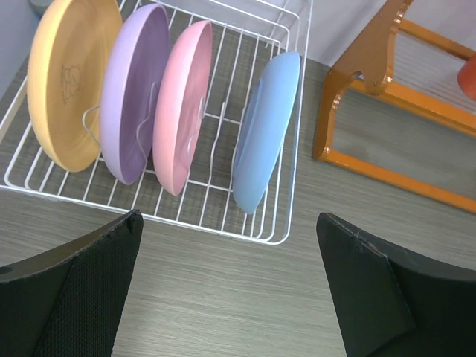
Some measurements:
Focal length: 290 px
Taking min over x of the image's centre point and the orange-yellow plate @ column 78, row 30, which would be picked, the centre or the object? -> the object
If someone looks at this photo as it is, which side, right or left, should they search for the orange-yellow plate @ column 78, row 30? -> left
